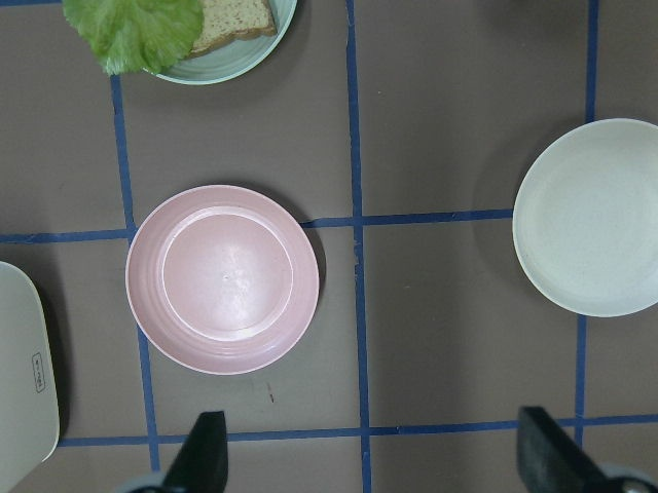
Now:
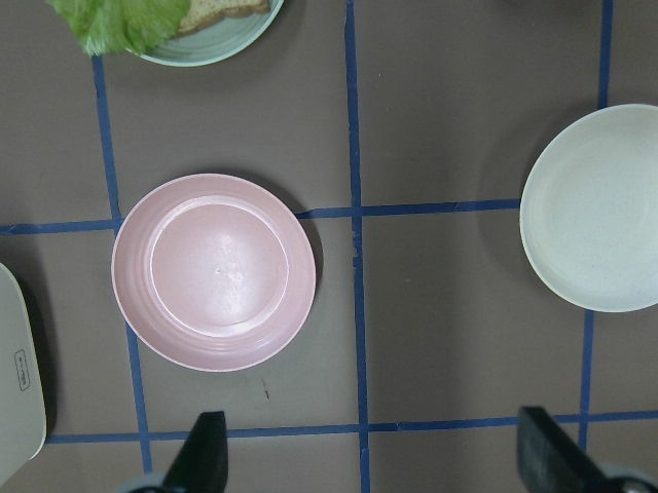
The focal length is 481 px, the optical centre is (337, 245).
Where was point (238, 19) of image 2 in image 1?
[246, 40]
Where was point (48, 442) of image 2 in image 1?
[61, 444]
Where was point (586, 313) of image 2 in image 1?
[578, 318]
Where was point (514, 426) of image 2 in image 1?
[513, 430]
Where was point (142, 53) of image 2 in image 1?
[158, 73]
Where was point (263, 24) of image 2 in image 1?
[271, 45]
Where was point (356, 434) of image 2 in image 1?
[358, 438]
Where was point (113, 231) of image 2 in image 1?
[127, 240]
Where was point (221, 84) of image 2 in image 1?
[231, 102]
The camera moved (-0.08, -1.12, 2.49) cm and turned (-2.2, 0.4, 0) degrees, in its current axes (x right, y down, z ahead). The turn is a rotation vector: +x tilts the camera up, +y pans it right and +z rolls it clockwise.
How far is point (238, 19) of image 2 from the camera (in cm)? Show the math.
Match in image 1: (246, 40)
Lens distortion: small
Corrected for the turn = (246, 40) rotated by (2.2, -0.4, 0) degrees = (241, 18)
Parallax in x = 241 - 238 = 3 px, too small to triangulate
Depth ≈ 44.5 cm
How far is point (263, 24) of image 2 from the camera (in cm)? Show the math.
Match in image 1: (271, 45)
Lens distortion: small
Corrected for the turn = (271, 45) rotated by (2.2, -0.4, 0) degrees = (266, 23)
Parallax in x = 266 - 263 = 3 px, too small to triangulate
Depth ≈ 43.8 cm
